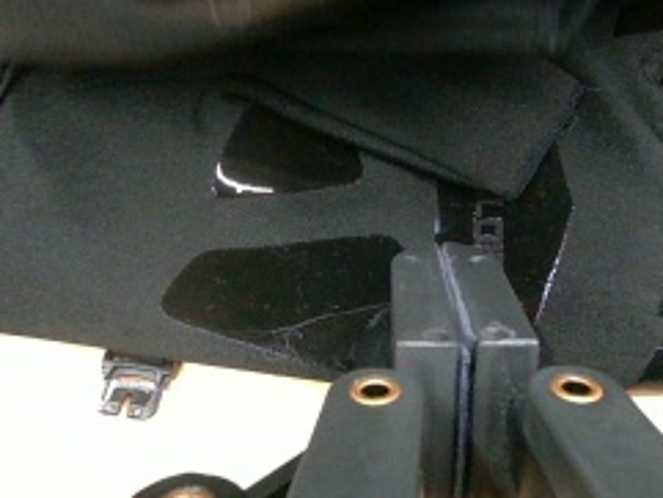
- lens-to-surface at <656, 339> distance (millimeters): 108
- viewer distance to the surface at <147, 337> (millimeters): 119
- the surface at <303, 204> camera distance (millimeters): 128
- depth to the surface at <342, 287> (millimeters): 121
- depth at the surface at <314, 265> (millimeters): 123
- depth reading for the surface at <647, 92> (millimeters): 133
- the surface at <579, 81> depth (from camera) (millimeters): 135
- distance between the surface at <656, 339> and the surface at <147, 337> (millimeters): 98
